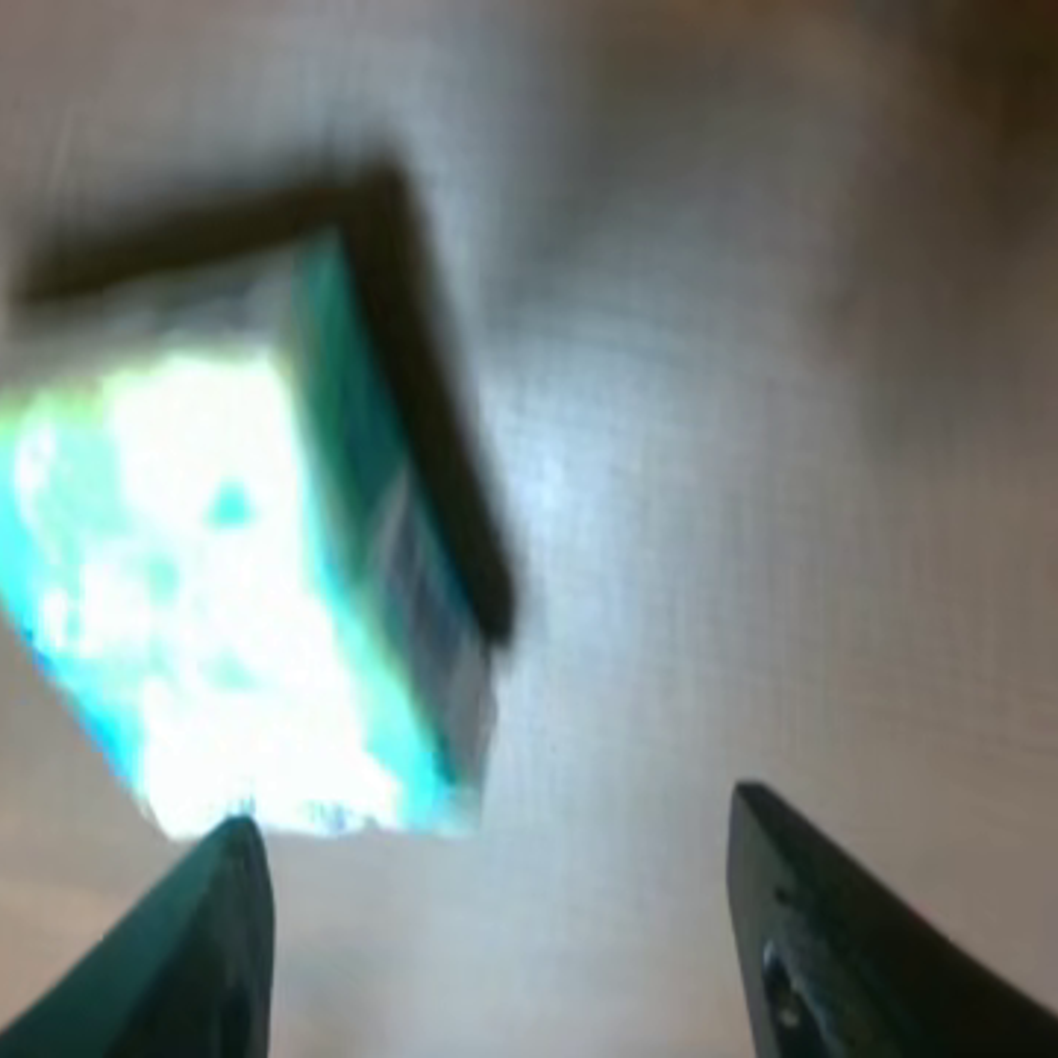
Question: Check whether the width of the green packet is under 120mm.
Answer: yes

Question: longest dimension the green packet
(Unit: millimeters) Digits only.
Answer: 75

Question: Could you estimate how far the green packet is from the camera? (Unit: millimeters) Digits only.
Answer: 101

